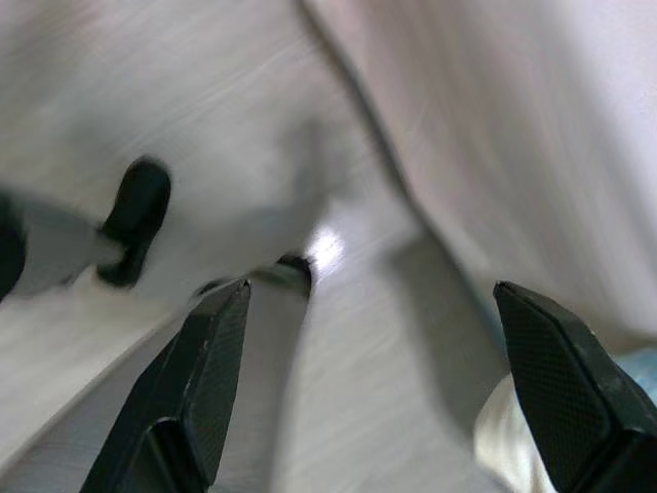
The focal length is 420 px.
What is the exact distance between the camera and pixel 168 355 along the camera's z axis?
7.8 centimetres

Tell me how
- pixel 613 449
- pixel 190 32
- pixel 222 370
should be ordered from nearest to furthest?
pixel 613 449 → pixel 222 370 → pixel 190 32

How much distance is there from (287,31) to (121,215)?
33.9 cm

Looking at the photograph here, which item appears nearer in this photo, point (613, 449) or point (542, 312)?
point (613, 449)

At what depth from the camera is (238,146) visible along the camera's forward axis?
58.6cm

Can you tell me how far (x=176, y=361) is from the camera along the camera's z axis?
0.253 feet

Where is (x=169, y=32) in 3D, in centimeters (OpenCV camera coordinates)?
(-21.1, -28.0, 55.9)

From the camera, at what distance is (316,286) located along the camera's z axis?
607 mm

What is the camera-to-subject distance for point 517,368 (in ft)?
0.33

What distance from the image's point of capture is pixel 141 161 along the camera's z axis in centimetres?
58.5

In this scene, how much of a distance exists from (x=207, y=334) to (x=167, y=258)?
1.830ft

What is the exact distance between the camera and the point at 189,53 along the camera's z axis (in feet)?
1.86

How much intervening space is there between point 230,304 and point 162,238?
54.7 centimetres

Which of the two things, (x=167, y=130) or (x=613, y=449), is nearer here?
(x=613, y=449)

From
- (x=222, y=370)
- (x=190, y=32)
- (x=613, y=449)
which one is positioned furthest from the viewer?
(x=190, y=32)

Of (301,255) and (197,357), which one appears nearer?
(197,357)

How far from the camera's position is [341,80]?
57.5 cm

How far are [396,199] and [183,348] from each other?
539 mm

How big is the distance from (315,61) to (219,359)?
0.56 m

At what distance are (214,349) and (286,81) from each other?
1.802 feet

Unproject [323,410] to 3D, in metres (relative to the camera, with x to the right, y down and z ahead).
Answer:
(-0.006, 0.247, 0.617)

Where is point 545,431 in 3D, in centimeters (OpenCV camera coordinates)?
(4.5, 3.9, 8.7)

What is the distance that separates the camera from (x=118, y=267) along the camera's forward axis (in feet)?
1.92
